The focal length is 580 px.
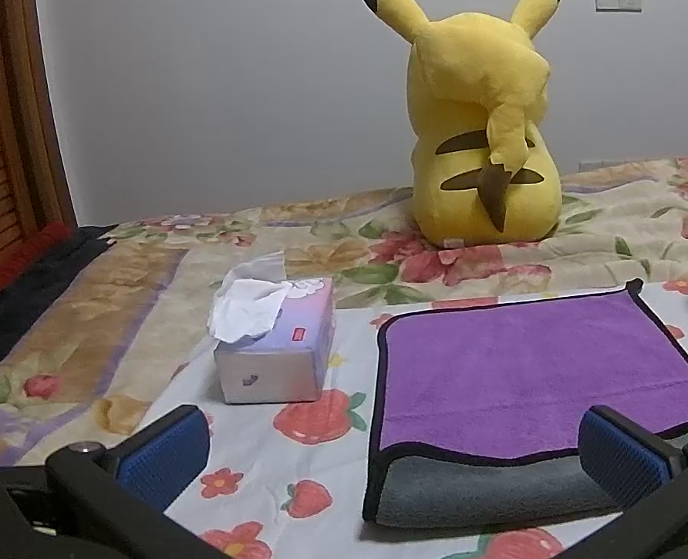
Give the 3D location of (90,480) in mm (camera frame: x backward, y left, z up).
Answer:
(-83, 42, -33)

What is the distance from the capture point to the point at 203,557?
0.066 meters

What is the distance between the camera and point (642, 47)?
163.2 centimetres

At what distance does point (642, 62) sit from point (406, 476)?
1.833m

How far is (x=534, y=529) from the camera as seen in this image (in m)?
0.328

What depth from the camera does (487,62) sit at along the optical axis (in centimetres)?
74.3

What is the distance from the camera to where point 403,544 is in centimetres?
33.6

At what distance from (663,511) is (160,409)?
19.43 inches

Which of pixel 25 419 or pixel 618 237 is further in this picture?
pixel 618 237

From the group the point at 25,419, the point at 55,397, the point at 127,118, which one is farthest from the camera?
the point at 127,118

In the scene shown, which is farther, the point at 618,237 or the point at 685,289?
the point at 618,237

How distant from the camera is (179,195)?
6.359 feet

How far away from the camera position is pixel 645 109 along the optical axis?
5.630 ft

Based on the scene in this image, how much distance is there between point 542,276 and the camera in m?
0.721

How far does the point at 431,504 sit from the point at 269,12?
1.702m

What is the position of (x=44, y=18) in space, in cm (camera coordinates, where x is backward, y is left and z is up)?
(-170.0, 109.6, 92.3)

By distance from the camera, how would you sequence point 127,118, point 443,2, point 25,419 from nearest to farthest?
point 25,419 < point 443,2 < point 127,118

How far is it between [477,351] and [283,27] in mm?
1492

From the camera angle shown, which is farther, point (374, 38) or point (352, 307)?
point (374, 38)

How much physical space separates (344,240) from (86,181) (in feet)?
4.526

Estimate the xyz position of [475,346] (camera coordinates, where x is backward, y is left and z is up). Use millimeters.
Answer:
(-549, -128, -66)

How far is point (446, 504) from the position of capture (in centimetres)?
33.6

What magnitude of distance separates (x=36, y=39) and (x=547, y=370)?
6.483 feet
